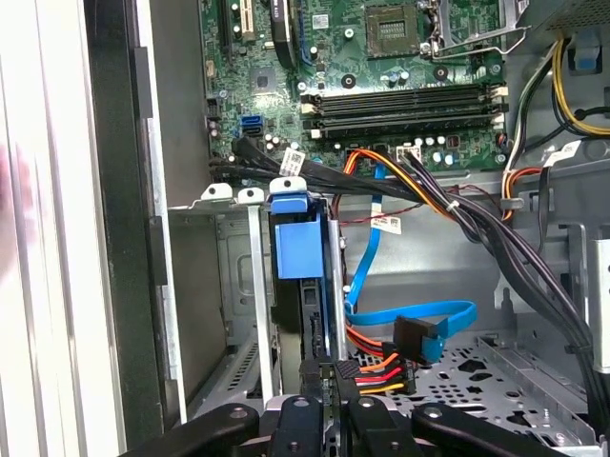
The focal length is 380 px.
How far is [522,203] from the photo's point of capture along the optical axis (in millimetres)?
277

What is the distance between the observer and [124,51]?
0.17 m

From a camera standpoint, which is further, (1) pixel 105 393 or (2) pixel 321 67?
(1) pixel 105 393

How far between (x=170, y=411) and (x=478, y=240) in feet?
0.70

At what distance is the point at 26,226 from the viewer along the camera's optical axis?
14.06 inches

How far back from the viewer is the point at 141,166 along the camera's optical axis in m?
0.17

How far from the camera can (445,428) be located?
0.10 m

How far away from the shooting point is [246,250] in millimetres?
339

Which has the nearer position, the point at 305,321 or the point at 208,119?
the point at 305,321

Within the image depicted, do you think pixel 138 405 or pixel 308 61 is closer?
pixel 138 405

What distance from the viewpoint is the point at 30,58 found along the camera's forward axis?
350 millimetres

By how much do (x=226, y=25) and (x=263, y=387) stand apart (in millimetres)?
280

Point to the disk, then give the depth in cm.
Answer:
(302, 250), 18.0 cm

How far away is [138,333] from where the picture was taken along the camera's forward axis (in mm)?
170

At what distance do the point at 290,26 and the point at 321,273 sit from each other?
0.17m

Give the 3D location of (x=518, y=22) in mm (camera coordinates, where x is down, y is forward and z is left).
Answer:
(-158, 280, -161)

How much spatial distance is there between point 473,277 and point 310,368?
9.30 inches

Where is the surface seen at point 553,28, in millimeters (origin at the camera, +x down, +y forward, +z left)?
(-149, 272, -182)
